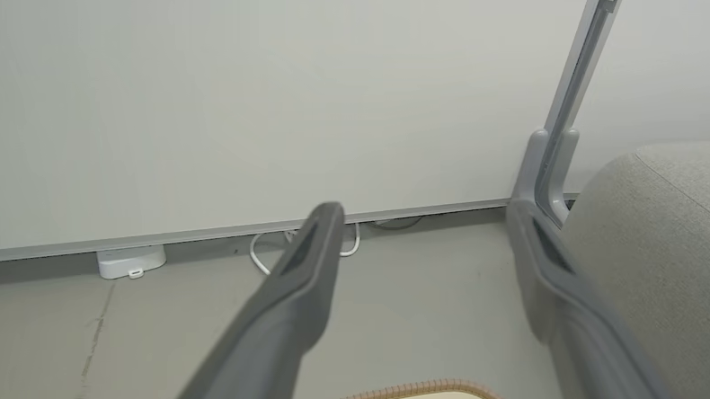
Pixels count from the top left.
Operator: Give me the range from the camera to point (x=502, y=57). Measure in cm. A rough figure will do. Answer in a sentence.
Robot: Point (x=502, y=57) sits 68 centimetres from the camera.
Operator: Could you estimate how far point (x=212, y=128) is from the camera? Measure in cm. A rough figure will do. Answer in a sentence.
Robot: Point (x=212, y=128) sits 65 centimetres from the camera.
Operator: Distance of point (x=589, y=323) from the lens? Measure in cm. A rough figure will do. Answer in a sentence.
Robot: The camera is separated from point (x=589, y=323) by 6 centimetres.
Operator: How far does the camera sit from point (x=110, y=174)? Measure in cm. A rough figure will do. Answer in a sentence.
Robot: The camera sees point (x=110, y=174) at a depth of 66 centimetres.
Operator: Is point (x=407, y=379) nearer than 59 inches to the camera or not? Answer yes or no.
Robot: Yes
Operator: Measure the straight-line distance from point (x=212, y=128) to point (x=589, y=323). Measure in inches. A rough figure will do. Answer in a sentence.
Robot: The real-world distance between point (x=212, y=128) and point (x=589, y=323) is approximately 25 inches.
